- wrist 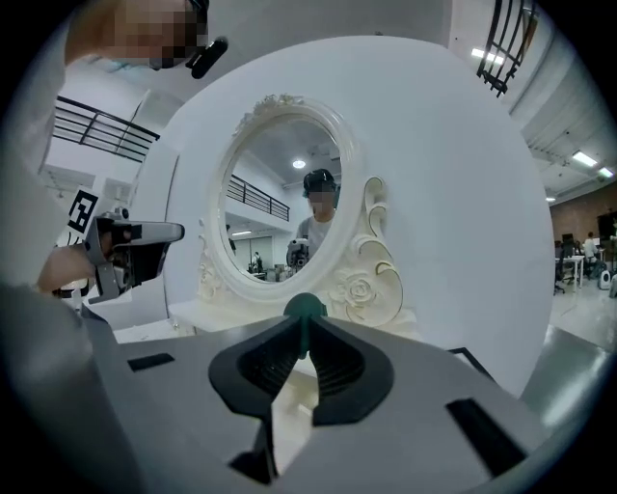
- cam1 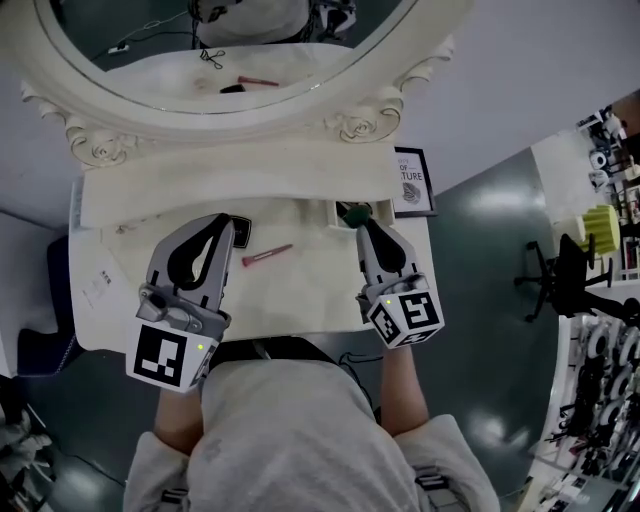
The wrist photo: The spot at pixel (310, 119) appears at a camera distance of 36.9cm.
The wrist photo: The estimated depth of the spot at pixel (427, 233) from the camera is 24.1cm.
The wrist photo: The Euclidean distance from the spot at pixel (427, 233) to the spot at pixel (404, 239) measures 5.0cm.
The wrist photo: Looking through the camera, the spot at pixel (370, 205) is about 27.7cm away.
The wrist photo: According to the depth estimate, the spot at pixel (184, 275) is 62.5cm from the camera.
